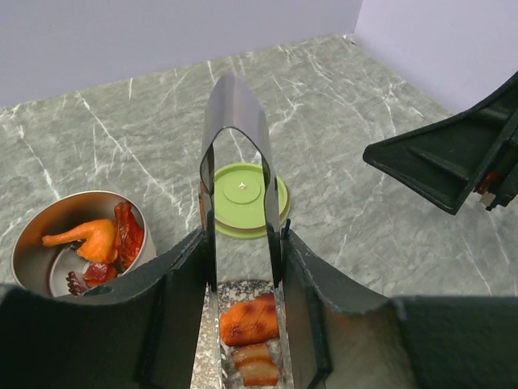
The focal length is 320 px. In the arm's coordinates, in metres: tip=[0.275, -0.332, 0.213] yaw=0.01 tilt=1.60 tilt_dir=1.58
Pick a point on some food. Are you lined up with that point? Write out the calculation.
Food: at (254, 364)
Where the gripper would land if lowered straight down: (232, 345)
Error right in the image ~ 0.020 m
Error up in the image ~ -0.014 m
Image right, in the arm's axes = (cos(yaw), sin(yaw)) = (cos(0.01), sin(0.01)) = (1.000, 0.010)
Image up, in the arm's axes = (-sin(yaw), cos(yaw)) = (-0.010, 1.000)
Move = error right * image right + error up * image up = 0.020 * (1.000, 0.010) + (-0.014) * (-0.010, 1.000) = (0.020, -0.014) m
Target = tip + move = (0.275, -0.332) + (0.020, -0.014) = (0.295, -0.346) m
Length of the move = sqrt(0.020**2 + (-0.014)**2) = 0.024 m
Lined up (within 0.02 m)? 0.024 >= 0.02, so no
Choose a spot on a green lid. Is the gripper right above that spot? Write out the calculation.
Green lid: at (238, 181)
Where the gripper would land if lowered straight down: (232, 345)
Error right in the image ~ -0.005 m
Error up in the image ~ 0.200 m
Image right, in the arm's axes = (cos(yaw), sin(yaw)) = (cos(0.01), sin(0.01)) = (1.000, 0.010)
Image up, in the arm's axes = (-sin(yaw), cos(yaw)) = (-0.010, 1.000)
Move = error right * image right + error up * image up = -0.005 * (1.000, 0.010) + 0.200 * (-0.010, 1.000) = (-0.007, 0.200) m
Target = tip + move = (0.275, -0.332) + (-0.007, 0.200) = (0.268, -0.132) m
Length of the move = sqrt((-0.007)**2 + 0.200**2) = 0.200 m
Lined up (within 0.02 m)? 0.200 >= 0.02, so no
